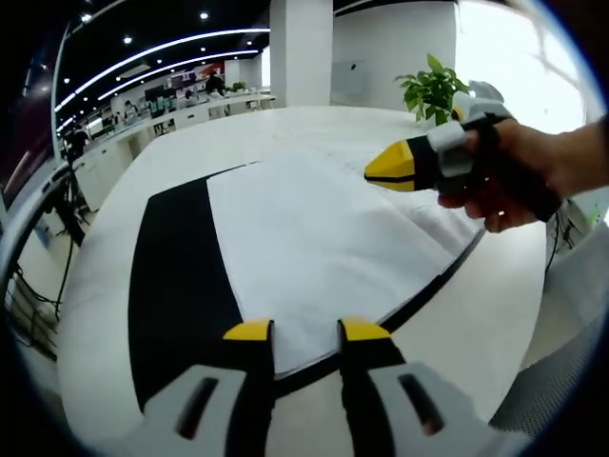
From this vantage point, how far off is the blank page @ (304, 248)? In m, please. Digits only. 0.176
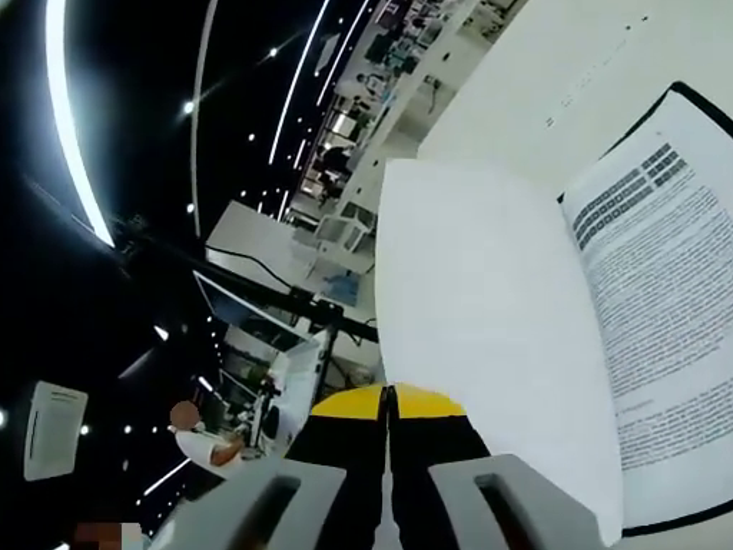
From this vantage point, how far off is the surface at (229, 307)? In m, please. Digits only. 0.536
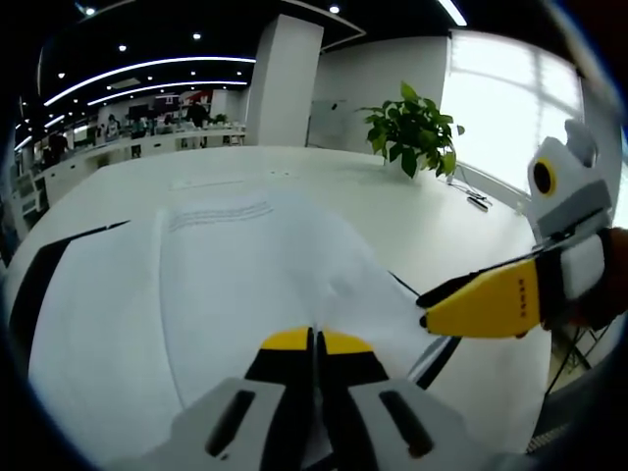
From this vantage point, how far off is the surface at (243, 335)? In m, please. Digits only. 0.108
